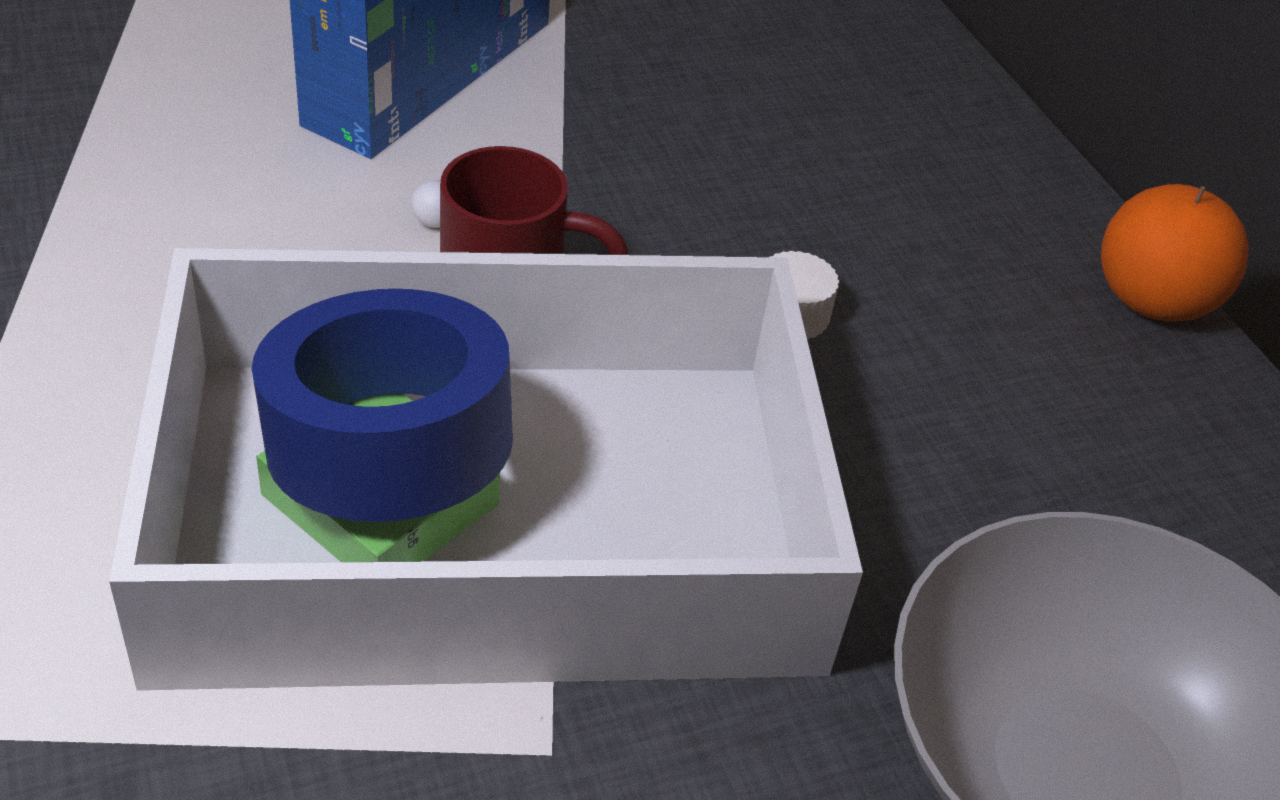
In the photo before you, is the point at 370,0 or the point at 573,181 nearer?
the point at 370,0

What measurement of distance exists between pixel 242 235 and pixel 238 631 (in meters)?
0.30

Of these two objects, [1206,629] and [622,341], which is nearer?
[1206,629]

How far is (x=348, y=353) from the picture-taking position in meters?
0.70

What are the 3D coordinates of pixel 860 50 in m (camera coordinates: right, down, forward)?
(0.153, -0.242, 1.046)

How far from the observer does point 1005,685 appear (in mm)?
674

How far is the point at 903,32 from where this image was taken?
3.503 feet

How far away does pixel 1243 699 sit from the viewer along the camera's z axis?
0.66 metres

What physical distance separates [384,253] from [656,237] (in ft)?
0.66

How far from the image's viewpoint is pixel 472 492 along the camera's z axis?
663 millimetres

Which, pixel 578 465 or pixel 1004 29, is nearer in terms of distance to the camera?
pixel 578 465

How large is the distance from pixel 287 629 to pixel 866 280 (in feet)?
1.34

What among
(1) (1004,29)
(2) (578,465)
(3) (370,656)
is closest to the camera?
(3) (370,656)

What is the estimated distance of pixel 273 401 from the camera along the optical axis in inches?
25.08

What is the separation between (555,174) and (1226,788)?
43.3cm

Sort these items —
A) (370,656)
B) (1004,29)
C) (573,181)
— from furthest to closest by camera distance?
(1004,29) > (573,181) > (370,656)

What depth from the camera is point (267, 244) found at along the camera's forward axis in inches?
33.24

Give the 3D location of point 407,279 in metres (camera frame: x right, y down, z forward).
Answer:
(-0.114, -0.059, 0.739)

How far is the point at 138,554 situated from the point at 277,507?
0.370ft

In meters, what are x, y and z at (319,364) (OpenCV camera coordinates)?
(-0.147, -0.016, 0.692)

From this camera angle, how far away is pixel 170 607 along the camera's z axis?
0.60 metres

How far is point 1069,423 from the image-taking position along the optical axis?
2.641 ft

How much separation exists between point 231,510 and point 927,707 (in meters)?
0.33
